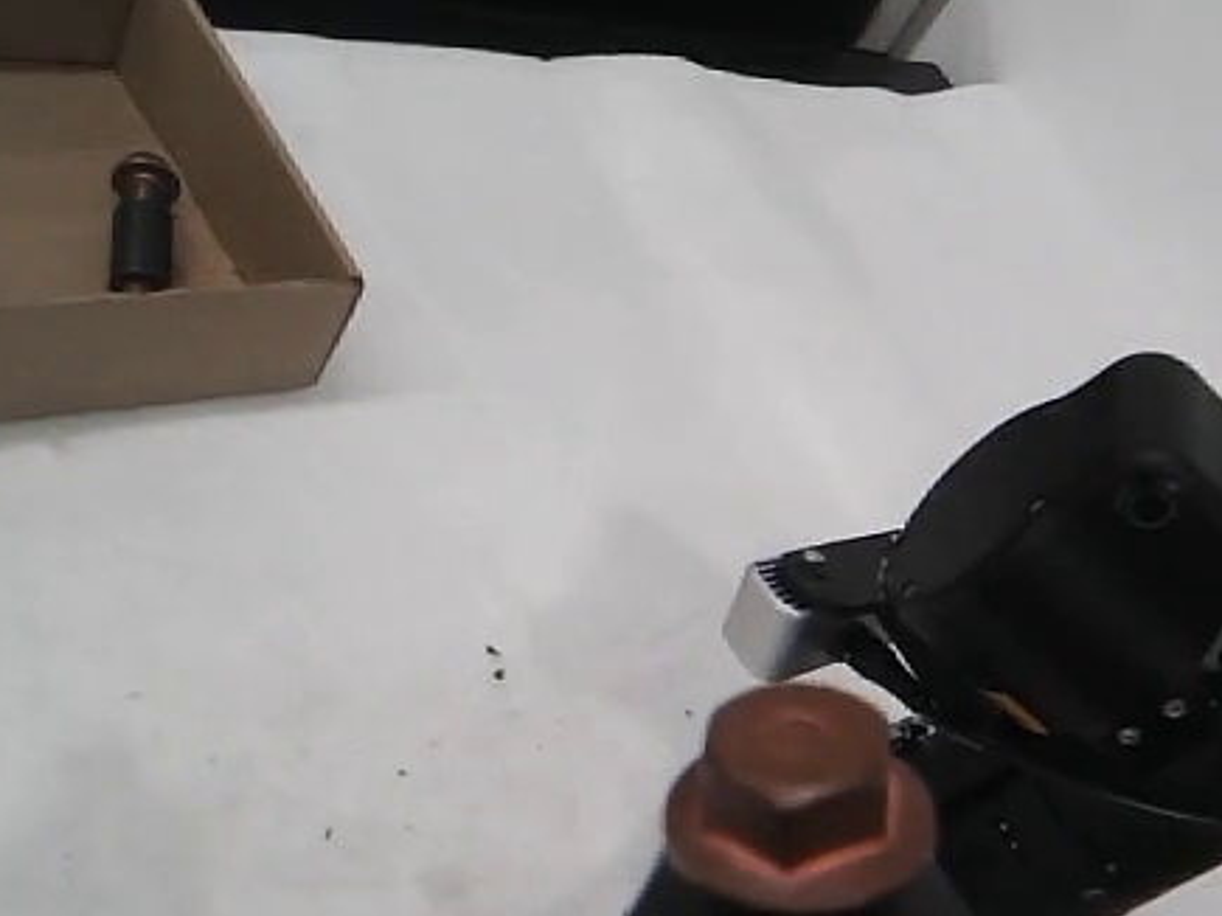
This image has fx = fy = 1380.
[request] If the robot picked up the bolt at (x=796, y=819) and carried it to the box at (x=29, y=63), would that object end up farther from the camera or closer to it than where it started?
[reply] farther
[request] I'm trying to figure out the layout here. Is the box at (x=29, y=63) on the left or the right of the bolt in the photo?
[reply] left
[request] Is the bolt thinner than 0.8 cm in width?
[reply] no
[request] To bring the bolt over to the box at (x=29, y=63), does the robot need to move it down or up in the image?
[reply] up
